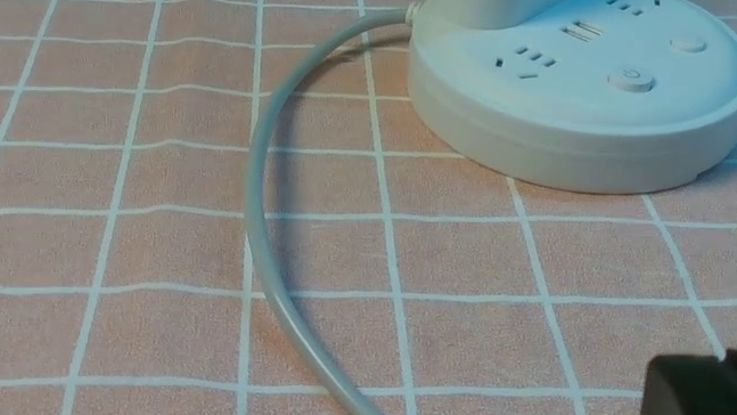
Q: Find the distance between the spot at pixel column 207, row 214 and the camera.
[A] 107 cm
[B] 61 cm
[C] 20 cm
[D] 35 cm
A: [D]
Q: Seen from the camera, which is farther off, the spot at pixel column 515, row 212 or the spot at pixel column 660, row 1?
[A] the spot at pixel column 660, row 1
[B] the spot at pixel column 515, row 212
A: [A]
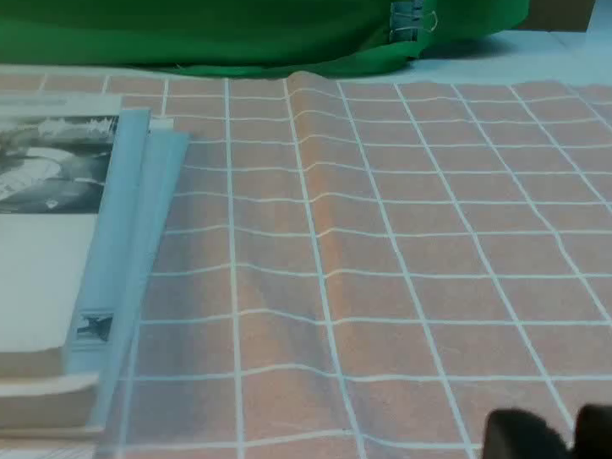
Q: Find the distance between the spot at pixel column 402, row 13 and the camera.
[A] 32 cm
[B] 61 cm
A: [B]
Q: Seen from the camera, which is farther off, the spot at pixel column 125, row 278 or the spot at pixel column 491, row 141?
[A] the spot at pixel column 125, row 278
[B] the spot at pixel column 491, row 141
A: [B]
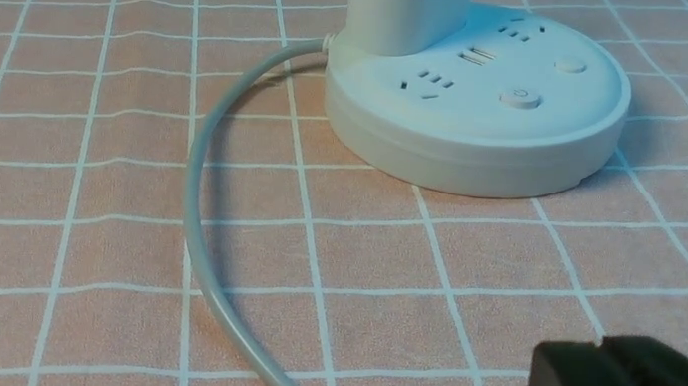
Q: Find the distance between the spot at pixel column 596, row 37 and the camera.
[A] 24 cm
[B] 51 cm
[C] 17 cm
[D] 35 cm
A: [B]
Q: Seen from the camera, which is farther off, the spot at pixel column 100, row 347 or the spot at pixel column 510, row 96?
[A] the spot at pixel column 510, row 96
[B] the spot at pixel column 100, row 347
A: [A]
